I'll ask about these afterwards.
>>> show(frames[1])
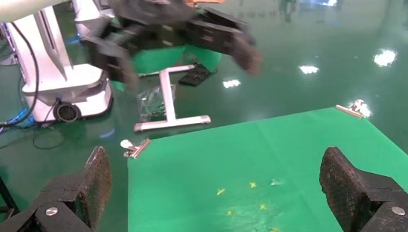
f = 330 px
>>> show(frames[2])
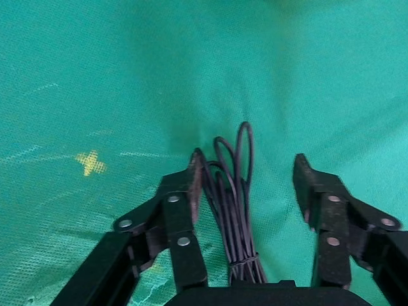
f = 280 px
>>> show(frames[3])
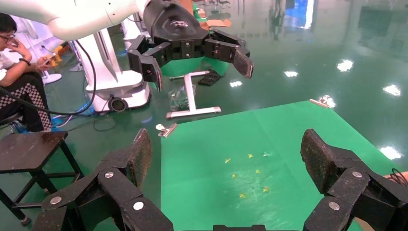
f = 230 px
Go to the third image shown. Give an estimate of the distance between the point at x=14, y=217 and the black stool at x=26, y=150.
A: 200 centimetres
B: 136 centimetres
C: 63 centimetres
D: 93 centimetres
C
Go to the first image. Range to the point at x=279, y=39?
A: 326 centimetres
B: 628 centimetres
A
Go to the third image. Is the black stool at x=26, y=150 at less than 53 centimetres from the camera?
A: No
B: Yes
A
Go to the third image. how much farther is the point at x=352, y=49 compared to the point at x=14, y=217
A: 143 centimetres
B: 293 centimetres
A
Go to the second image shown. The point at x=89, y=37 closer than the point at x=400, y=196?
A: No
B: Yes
B
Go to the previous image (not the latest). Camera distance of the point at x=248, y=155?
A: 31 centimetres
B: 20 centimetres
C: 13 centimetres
B
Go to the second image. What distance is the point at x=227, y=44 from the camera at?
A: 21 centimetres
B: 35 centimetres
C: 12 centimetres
A
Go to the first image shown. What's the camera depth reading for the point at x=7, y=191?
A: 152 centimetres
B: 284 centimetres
A
